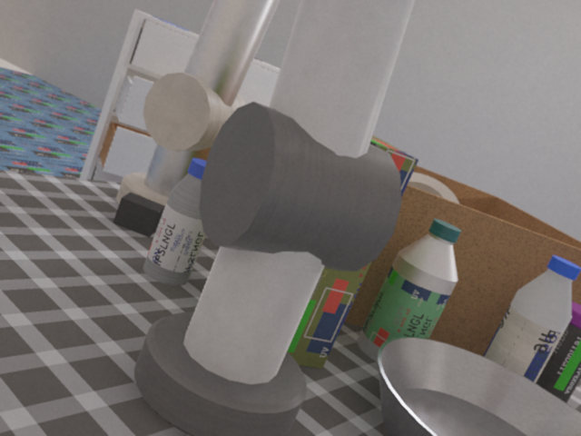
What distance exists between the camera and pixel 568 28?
3522 mm

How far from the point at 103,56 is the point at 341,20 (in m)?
4.801

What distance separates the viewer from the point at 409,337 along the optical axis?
1.933ft

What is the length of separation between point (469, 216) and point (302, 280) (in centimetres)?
34.9

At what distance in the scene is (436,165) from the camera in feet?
12.680

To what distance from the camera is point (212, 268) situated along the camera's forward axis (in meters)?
0.415

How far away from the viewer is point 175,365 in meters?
0.395

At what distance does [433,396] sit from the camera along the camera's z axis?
0.585m

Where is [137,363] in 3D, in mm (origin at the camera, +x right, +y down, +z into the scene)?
(-107, 102, 424)

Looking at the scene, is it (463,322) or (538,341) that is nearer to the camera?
(538,341)

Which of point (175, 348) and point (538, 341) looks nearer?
point (175, 348)

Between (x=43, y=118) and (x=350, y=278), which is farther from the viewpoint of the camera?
(x=43, y=118)

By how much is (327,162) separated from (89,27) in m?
4.947

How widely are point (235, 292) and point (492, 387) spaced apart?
346 mm

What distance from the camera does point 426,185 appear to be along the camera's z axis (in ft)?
2.744

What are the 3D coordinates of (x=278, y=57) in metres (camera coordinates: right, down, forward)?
(-0.085, -1.114, 4.219)

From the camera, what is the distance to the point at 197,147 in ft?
2.383
